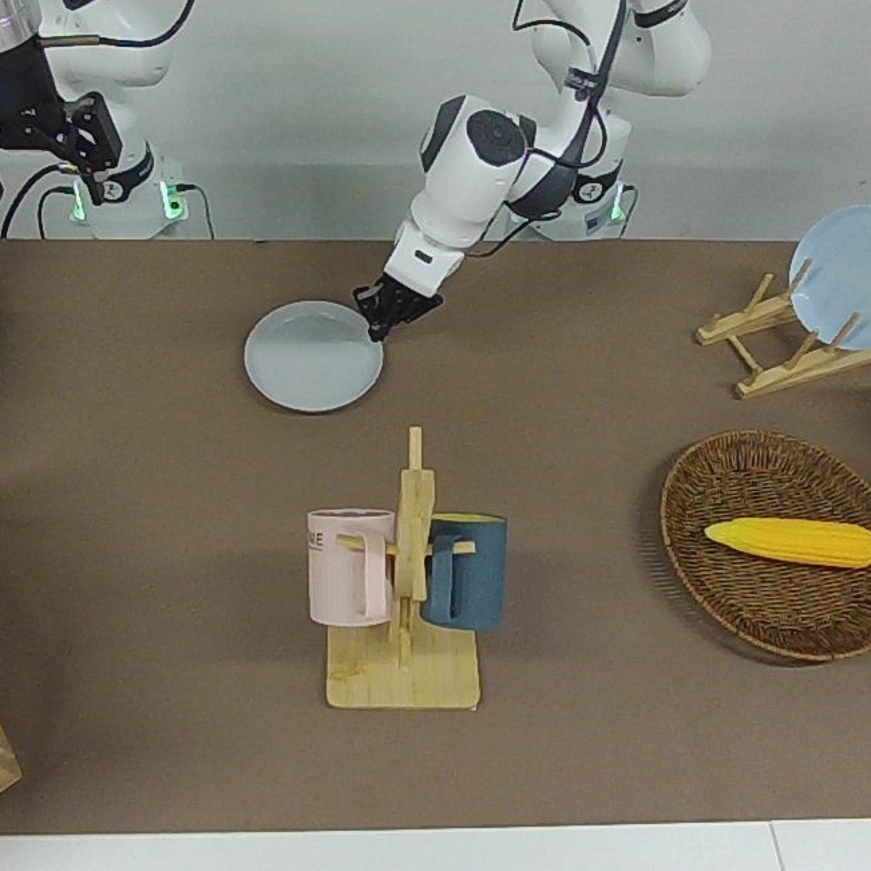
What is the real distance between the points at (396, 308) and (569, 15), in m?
0.39
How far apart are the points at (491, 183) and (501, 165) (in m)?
0.02
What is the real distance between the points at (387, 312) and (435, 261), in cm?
14.2
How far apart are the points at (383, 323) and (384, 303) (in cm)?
4.6
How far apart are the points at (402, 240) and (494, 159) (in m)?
0.14
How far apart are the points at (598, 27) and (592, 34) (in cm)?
0.9
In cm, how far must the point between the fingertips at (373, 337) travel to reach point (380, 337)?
1.4
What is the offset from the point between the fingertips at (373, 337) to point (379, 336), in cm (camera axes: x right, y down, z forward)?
0.7, -0.1, -2.1
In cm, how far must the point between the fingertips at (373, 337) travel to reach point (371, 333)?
2.5
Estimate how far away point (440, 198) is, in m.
0.89
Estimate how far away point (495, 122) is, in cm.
86.3
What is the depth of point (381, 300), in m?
1.04
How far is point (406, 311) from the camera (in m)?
1.07
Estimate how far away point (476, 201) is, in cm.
87.7
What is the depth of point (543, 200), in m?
0.95
